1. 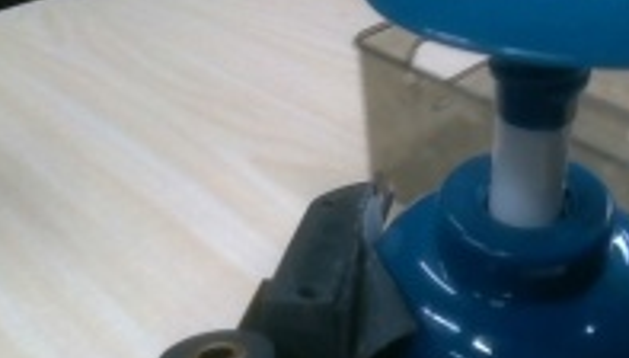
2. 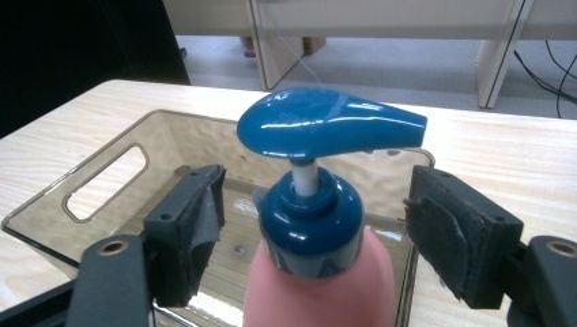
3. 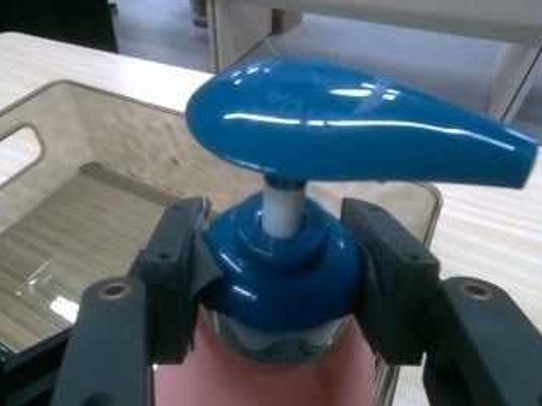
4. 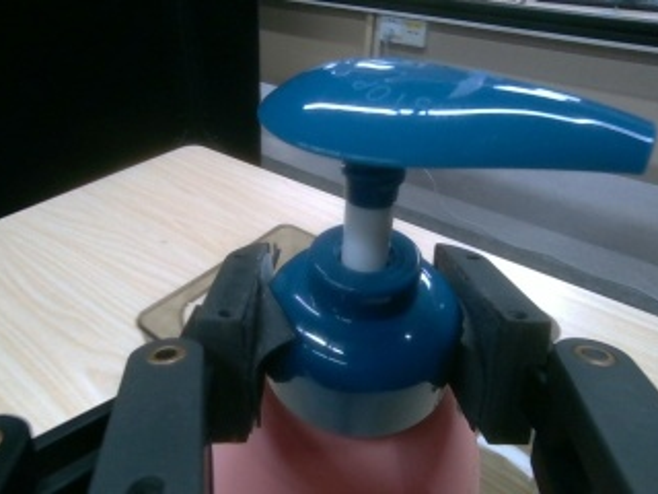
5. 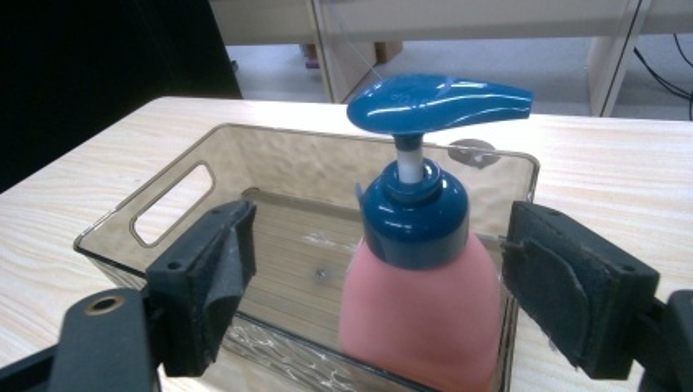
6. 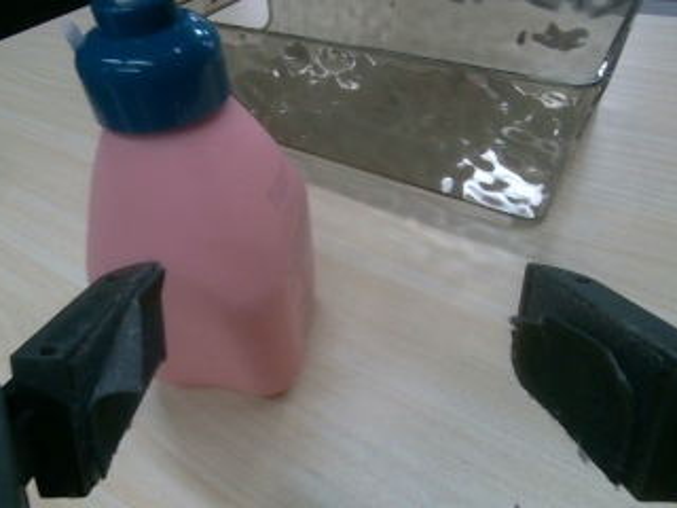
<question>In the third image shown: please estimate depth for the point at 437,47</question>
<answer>2087 millimetres or so.</answer>
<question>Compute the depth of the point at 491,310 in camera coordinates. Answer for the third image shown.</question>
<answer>64 millimetres, roughly.</answer>
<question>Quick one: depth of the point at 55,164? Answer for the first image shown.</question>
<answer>379 millimetres from the camera.</answer>
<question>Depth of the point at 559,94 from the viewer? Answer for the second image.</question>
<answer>Close to 1415 millimetres.</answer>
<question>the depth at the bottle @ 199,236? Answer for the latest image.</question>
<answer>125 millimetres, roughly.</answer>
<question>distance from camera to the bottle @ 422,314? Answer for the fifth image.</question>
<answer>Roughly 123 millimetres.</answer>
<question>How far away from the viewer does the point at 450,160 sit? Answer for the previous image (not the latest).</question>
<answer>247 millimetres, roughly.</answer>
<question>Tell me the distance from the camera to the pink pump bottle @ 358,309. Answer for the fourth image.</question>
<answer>Around 77 millimetres.</answer>
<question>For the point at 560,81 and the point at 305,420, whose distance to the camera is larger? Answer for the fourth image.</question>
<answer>The point at 560,81 lies farther out.</answer>
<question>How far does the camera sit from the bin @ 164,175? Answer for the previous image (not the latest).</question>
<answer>280 millimetres or so.</answer>
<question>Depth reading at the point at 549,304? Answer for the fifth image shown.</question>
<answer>80 millimetres, roughly.</answer>
